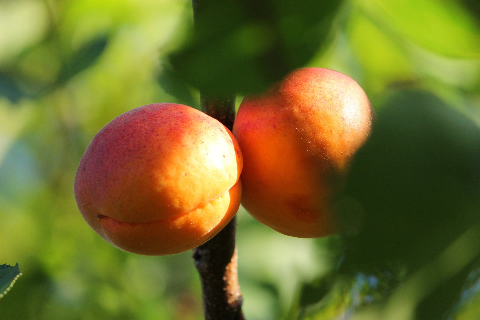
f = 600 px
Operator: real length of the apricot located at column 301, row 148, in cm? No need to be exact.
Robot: 5 centimeters
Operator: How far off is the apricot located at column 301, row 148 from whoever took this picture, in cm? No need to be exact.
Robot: 16 centimeters
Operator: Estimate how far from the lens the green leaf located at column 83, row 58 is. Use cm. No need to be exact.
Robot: 25 centimeters
